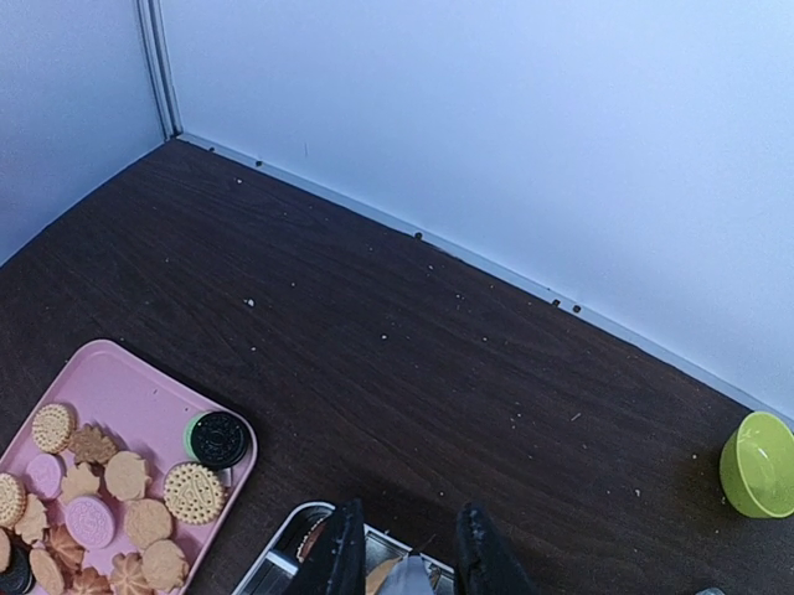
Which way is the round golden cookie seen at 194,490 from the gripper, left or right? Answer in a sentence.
Relative to the gripper, the round golden cookie seen at 194,490 is on the left.
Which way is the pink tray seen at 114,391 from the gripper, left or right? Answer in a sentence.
Relative to the gripper, the pink tray seen at 114,391 is on the left.
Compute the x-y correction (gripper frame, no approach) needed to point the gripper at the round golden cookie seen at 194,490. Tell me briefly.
You'd move 15.7 centimeters to the left and 15.1 centimeters down.
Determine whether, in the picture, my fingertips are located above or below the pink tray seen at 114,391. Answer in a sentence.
In the picture, the fingertips are below the pink tray seen at 114,391.
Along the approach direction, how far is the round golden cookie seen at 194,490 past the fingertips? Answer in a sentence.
In the gripper's forward direction, the gap from the tips to the round golden cookie seen at 194,490 measures 12.0 centimeters.
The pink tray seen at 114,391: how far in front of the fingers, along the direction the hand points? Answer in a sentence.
Counting only the direction the gripper points, the pink tray seen at 114,391 is ahead of the jaw tips by 19.2 centimeters.
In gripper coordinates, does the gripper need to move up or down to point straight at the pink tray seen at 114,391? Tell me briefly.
Move down.
